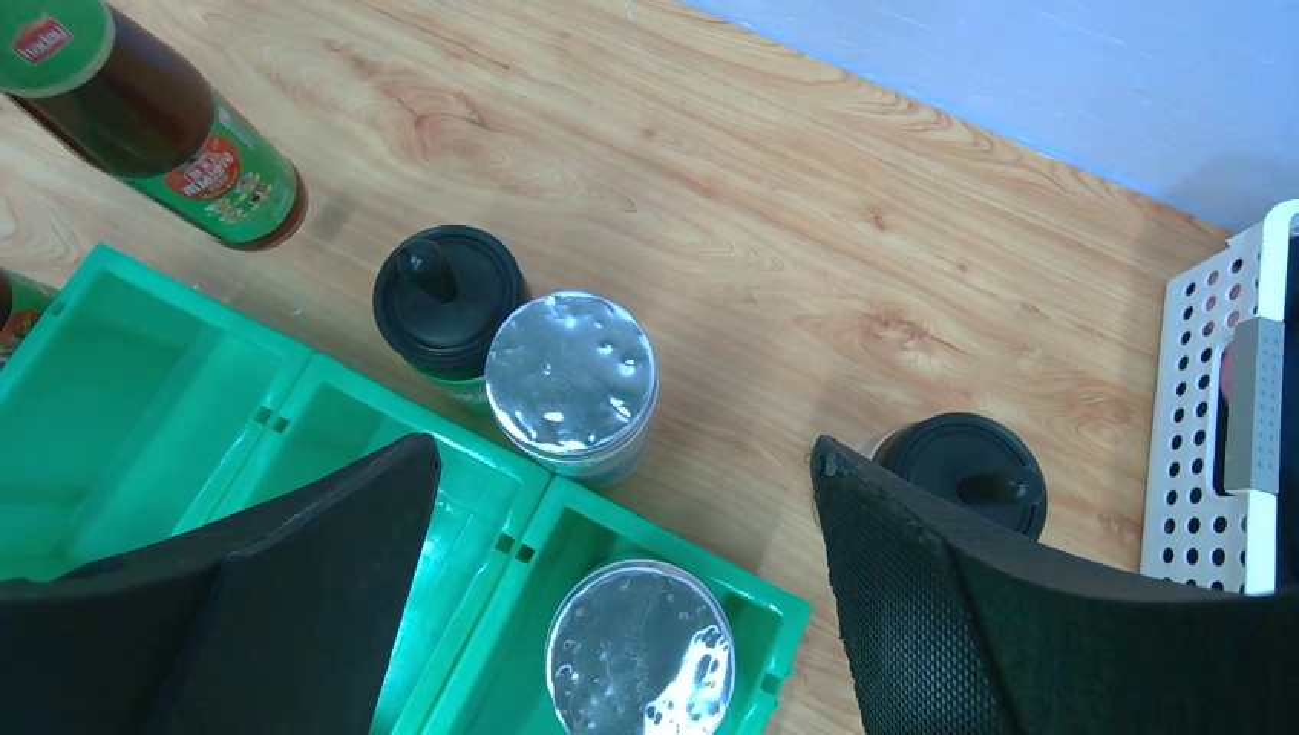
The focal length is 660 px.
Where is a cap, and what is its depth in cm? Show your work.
Pixel: (448, 284)
Endpoints: (408, 360), (484, 232)
Apparent size = sqrt((484 - 408)^2 + (360 - 232)^2) = 149 px
Physical size: about 6.1 cm
Distance = focal length * physical size / apparent size = 660 * 6.1 / 149 = 27.0 cm
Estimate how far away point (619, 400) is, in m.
0.217
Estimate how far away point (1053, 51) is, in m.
0.346
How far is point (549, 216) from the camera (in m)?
0.396
